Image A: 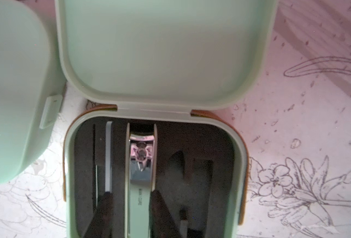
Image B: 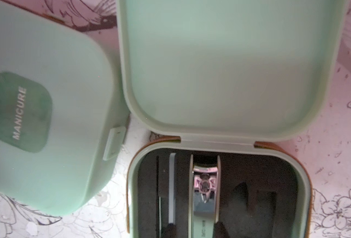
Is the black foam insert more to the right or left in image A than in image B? left
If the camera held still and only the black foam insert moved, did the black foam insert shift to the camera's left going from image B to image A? yes
